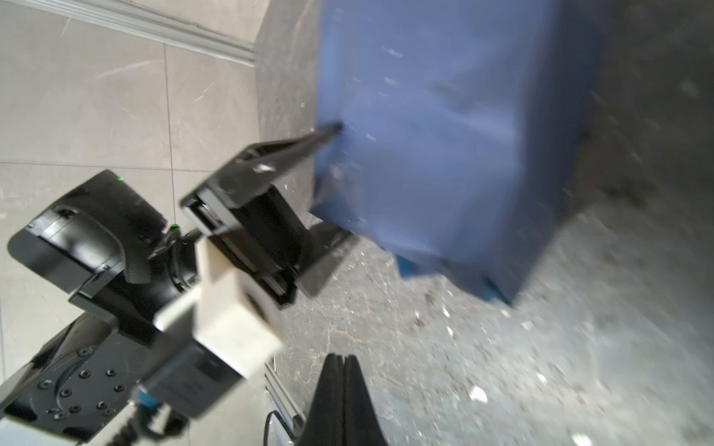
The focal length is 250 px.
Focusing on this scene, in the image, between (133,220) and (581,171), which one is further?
(133,220)

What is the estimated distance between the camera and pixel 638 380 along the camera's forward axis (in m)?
0.107

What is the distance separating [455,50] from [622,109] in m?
0.085

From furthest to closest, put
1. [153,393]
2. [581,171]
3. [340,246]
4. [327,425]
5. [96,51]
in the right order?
[96,51] → [340,246] → [581,171] → [153,393] → [327,425]

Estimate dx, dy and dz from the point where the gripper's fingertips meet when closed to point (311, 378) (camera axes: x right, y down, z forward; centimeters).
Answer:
(-5.2, 18.0, 30.2)

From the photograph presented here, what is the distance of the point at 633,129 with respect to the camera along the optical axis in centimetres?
10.5

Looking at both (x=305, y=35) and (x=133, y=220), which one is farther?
(x=305, y=35)

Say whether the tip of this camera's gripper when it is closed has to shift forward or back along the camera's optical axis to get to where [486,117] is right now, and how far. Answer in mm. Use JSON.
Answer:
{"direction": "back", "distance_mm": 18}

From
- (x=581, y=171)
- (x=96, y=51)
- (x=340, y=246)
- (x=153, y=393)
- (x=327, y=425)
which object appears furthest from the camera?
(x=96, y=51)

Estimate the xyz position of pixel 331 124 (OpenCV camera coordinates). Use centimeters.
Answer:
(-0.8, -5.8, 15.7)

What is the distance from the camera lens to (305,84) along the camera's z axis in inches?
14.22

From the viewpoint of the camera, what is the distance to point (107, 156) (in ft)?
1.645

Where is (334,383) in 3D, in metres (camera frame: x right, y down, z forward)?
(-0.003, 0.046, 0.077)

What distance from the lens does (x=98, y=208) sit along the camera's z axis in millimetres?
163

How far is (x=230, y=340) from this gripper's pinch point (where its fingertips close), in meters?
0.045

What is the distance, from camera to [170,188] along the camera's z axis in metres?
0.554

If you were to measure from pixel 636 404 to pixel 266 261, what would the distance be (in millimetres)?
192

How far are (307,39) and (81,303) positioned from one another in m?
0.363

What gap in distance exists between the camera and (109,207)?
0.168m

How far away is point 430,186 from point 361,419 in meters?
0.074

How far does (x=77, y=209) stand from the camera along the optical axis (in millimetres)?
155

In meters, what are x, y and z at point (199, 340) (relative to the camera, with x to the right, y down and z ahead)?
(-0.053, 0.040, 0.092)

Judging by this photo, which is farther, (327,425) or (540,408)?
(540,408)

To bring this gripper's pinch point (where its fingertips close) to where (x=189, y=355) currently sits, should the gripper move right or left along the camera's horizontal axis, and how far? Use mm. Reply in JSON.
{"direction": "left", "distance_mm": 58}

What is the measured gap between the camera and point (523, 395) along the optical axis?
145 millimetres

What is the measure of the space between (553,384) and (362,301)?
166 mm

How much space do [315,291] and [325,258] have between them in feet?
0.078
